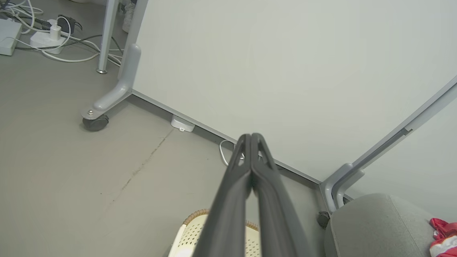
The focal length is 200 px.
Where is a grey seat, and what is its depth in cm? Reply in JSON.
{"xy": [378, 236], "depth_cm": 53.0}
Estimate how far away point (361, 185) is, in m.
0.948
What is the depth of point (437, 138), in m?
0.778
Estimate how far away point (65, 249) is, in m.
0.377
